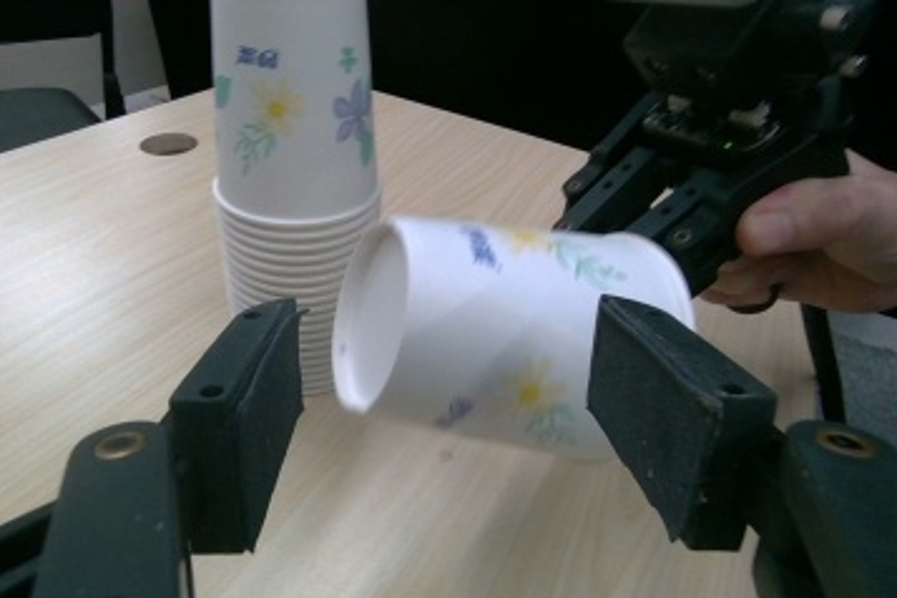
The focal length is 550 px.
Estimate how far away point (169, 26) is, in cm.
140.4
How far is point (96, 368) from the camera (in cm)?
27.9
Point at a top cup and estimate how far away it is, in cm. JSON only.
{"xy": [292, 59], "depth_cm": 18.2}
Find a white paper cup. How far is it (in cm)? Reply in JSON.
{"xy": [466, 310], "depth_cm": 14.5}
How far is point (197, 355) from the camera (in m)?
0.290
